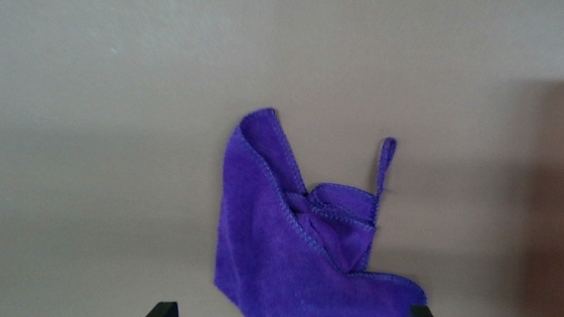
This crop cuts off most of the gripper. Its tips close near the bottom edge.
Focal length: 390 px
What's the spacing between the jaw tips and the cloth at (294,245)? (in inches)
5.2 inches
